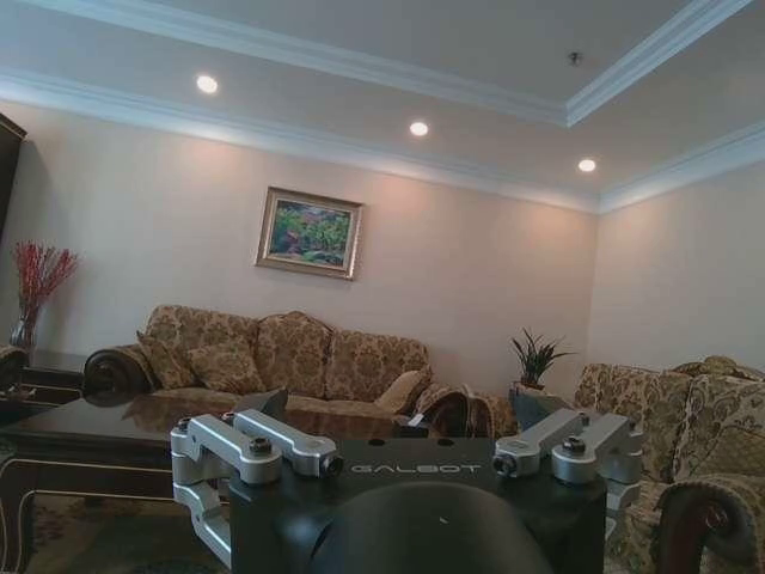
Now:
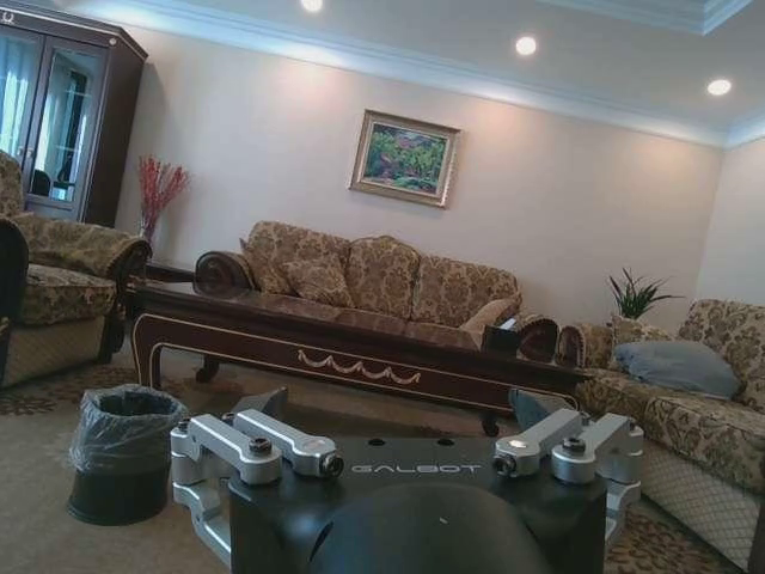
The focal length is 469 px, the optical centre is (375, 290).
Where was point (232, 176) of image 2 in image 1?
[127, 257]
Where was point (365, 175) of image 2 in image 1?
[270, 251]
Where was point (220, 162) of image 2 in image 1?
[113, 243]
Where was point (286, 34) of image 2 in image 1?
[182, 112]
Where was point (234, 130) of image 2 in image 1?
[129, 210]
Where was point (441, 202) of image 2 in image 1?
[349, 275]
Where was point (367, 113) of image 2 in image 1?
[271, 189]
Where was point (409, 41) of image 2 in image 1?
[308, 122]
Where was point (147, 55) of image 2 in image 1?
[25, 133]
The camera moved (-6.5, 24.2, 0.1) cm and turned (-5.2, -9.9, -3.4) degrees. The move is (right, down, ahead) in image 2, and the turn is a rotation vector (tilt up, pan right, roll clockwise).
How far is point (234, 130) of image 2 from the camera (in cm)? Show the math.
Match in image 1: (129, 210)
Lens distortion: small
With the camera's turn undone = (129, 210) rotated by (5.2, 9.9, 3.4) degrees = (227, 161)
Shift in y = 161 - 130 = 31 px
Pixels from centre = 161 - 290 = -129 px
Depth = (focal length * move down - pixels from centre * move ahead) / shift = (469 * 24.2 - (-129) * 0.1) / 31 = (11349.8 - (-12.9)) / 31 = 11362.7 / 31 = 366.5 cm
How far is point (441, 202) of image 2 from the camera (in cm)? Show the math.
Match in image 1: (349, 275)
Lens distortion: small
With the camera's turn undone = (349, 275) rotated by (5.2, 9.9, 3.4) degrees = (433, 233)
Shift in y = 233 - 202 = 31 px
Pixels from centre = 233 - 290 = -57 px
Depth = (focal length * move down - pixels from centre * move ahead) / shift = (469 * 24.2 - (-57) * 0.1) / 31 = (11349.8 - (-5.7)) / 31 = 11355.5 / 31 = 366.3 cm
